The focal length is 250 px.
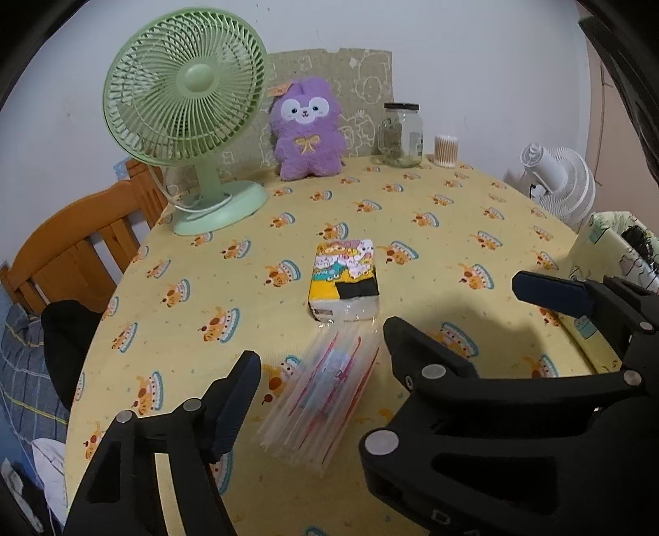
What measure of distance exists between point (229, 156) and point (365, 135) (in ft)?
1.03

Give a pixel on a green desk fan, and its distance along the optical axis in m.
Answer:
(185, 123), 0.201 m

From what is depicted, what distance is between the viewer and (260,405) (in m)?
0.14

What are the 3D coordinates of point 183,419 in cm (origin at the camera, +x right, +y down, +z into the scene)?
(-4.7, 4.1, 6.2)

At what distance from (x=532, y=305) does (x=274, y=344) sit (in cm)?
22.6

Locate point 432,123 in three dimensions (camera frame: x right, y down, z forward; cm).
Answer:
(25.6, -42.1, 51.4)

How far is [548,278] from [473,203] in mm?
274

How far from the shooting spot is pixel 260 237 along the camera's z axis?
29.6 cm

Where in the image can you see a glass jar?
[402,134]

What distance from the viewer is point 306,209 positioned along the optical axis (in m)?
0.34

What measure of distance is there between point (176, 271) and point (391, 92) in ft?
1.87

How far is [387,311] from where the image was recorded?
19.3 cm

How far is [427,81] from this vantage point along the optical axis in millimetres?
433

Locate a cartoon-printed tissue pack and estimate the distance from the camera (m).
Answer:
(344, 280), 0.189 m

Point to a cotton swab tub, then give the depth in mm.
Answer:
[446,151], 453 mm

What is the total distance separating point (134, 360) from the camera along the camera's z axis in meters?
0.17

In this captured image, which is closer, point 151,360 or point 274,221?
point 151,360

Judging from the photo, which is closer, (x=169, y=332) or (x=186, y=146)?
(x=169, y=332)

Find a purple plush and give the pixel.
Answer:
(307, 128)

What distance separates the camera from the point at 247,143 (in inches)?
18.26

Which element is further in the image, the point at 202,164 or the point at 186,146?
the point at 202,164

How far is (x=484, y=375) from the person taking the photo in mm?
142

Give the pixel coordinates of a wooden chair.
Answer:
(74,255)
